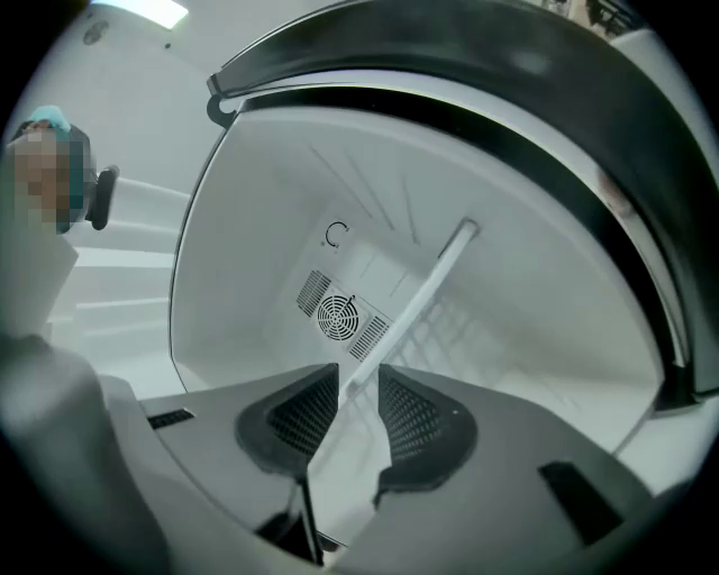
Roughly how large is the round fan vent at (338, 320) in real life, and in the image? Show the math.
Actual size ≈ 8.1 cm
Opposite edges: (338, 295), (338, 339)
Size in the image = 339 - 295 = 44 px
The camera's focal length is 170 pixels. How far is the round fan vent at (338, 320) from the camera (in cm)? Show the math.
Distance from the camera = focal length × actual size / size in the image = 170 × 8.1 / 44 = 31.3 cm
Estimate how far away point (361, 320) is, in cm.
28.5
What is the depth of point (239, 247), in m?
0.210
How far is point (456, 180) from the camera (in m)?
0.064
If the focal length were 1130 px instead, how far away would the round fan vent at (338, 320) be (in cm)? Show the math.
Distance from the camera = focal length × actual size / size in the image = 1130 × 8.1 / 44 = 208.0 cm
